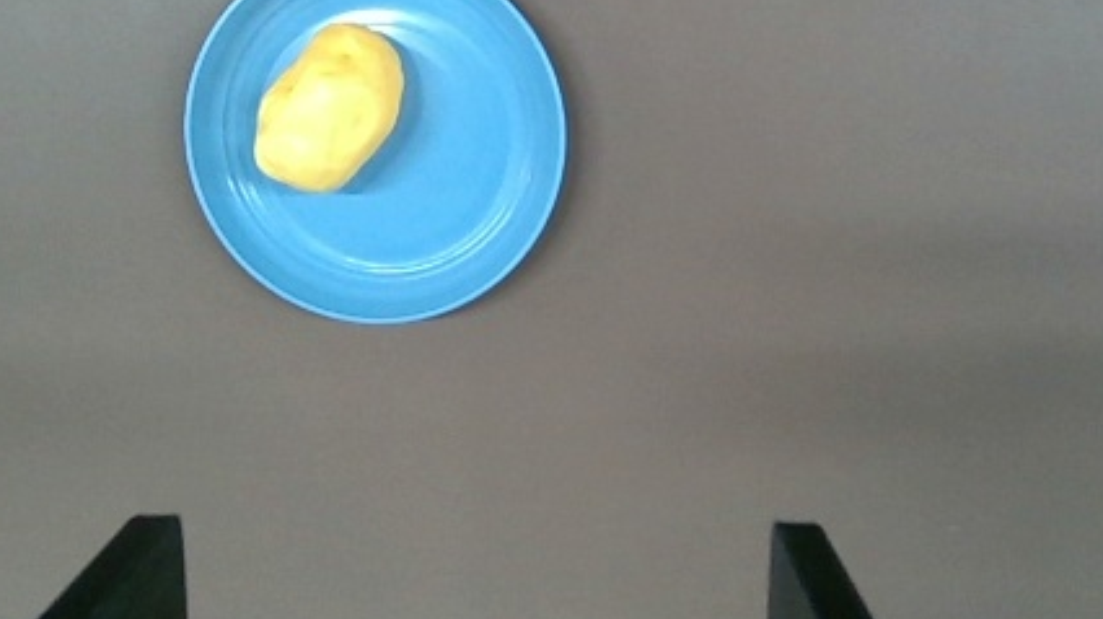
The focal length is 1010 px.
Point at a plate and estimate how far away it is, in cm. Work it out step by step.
Location: (451, 203)
Opposite edges: (185, 133), (565, 133)
Apparent span = 565 - 185 = 380 px
Physical span ~ 20.1 cm
Distance = focal length * physical span / apparent span = 1010 * 20.1 / 380 = 53.4 cm
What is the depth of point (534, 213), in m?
0.527
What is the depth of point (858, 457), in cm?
56.2
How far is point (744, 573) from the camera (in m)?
0.574
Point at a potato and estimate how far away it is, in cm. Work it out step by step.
Location: (330, 110)
Opposite edges: (273, 175), (390, 44)
Apparent span = sqrt((390 - 273)**2 + (175 - 44)**2) = 176 px
Physical span ~ 8.8 cm
Distance = focal length * physical span / apparent span = 1010 * 8.8 / 176 = 50.5 cm
